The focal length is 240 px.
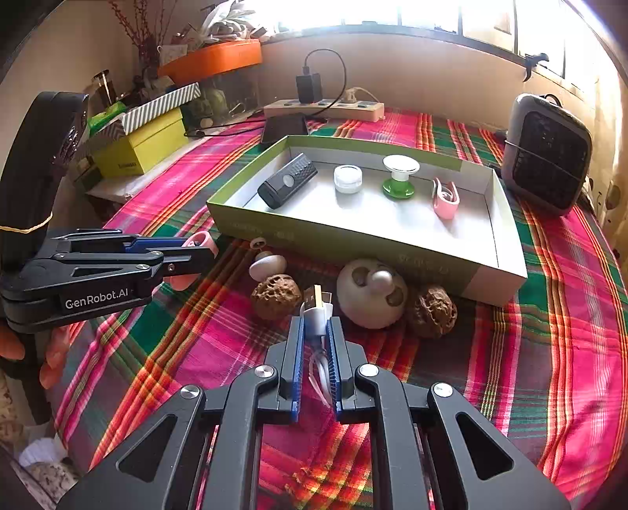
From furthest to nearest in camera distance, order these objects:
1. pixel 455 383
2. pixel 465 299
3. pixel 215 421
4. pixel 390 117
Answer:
pixel 390 117 → pixel 465 299 → pixel 455 383 → pixel 215 421

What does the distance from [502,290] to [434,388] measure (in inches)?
3.95

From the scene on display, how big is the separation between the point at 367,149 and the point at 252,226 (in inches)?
6.00

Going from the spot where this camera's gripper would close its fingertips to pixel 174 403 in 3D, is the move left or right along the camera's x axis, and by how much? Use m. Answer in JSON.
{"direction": "left", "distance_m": 0.044}

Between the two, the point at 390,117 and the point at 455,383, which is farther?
the point at 390,117

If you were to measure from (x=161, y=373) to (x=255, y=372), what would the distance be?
0.101 meters

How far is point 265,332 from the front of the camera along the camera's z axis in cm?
14.3

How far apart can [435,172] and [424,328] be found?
180mm

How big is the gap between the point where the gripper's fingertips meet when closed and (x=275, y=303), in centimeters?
2.6

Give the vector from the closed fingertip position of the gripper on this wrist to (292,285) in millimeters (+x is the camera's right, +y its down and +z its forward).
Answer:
(-13, -24, 10)

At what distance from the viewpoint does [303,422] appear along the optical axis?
0.106 m

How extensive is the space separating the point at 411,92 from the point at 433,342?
0.558 meters

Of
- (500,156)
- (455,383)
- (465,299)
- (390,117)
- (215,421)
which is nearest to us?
(215,421)

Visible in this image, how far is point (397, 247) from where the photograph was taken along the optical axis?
0.439 ft

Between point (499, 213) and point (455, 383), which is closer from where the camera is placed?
point (455, 383)

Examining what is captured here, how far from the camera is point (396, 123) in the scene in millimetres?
371

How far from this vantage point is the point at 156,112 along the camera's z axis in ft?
1.034

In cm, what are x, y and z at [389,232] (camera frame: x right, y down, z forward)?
(6.2, -2.5, 18.6)

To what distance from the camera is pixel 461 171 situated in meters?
0.202

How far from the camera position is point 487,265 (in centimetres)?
11.2

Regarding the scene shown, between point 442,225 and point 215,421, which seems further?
point 442,225

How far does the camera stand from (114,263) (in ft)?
0.308

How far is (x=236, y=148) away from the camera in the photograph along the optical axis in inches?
13.79

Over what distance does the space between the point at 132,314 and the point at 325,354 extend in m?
0.168

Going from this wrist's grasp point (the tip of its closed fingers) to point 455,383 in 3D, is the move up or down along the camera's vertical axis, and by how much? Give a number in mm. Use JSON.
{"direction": "down", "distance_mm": 32}

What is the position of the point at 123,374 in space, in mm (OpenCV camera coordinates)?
(-141, 83, 125)

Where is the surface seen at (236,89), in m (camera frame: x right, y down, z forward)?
(-0.196, -0.448, 0.479)
